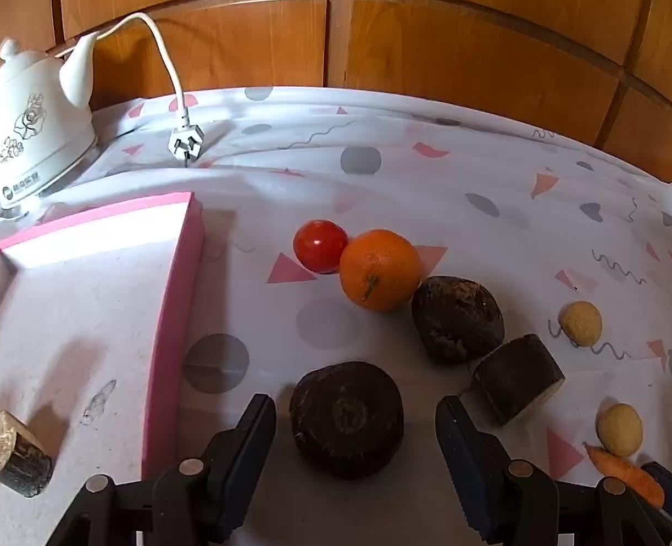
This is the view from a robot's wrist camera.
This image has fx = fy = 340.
### Which one is deeper in the image, the point at (372, 423) or the point at (379, 160)?
The point at (379, 160)

### Depth estimate for the point at (179, 388), please. Give it in cm. Round it. Write numbers in words.
Thirteen centimetres

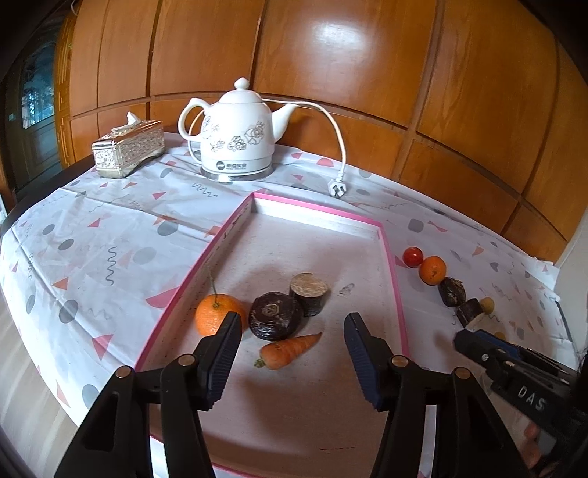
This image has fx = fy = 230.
### Which one is deeper in the image, the point at (436, 355) or the point at (339, 223)?
The point at (339, 223)

### Depth estimate for the point at (151, 184), please. Give it in cm. Round it. Write numbers in words.
Thirty-seven centimetres

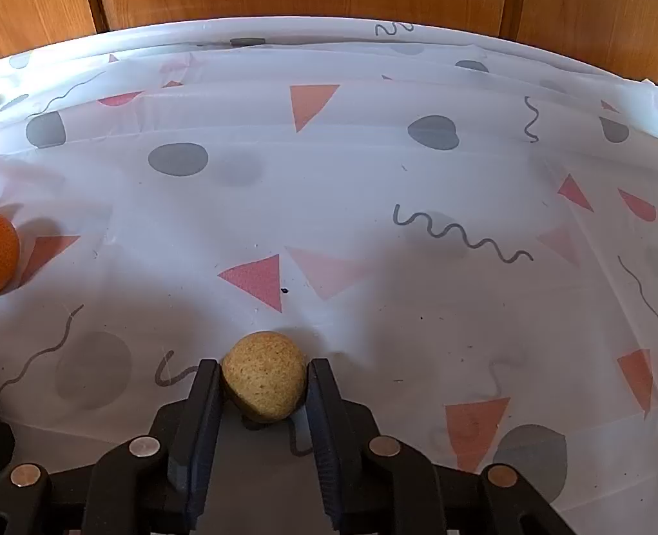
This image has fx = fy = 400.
### Which one is deeper in the image, the point at (272, 103) or the point at (166, 272)?
The point at (272, 103)

### Depth estimate for the point at (472, 83), please. Give it in cm. Round it. Write numbers in words.
Twenty-six centimetres

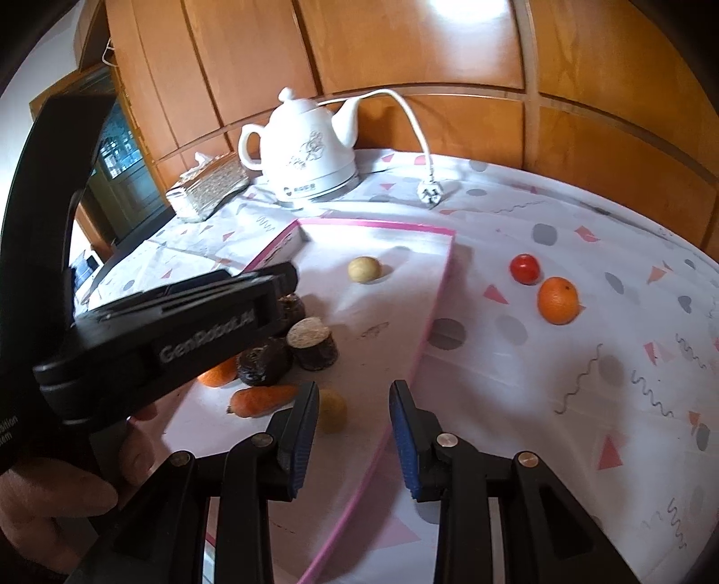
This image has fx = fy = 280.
### Which one is deeper in the image, the point at (394, 152) or the point at (516, 249)?
The point at (394, 152)

### Depth estimate for the point at (551, 186), please. Give it in cm. Round it. Write numbers in words.
Thirty-one centimetres

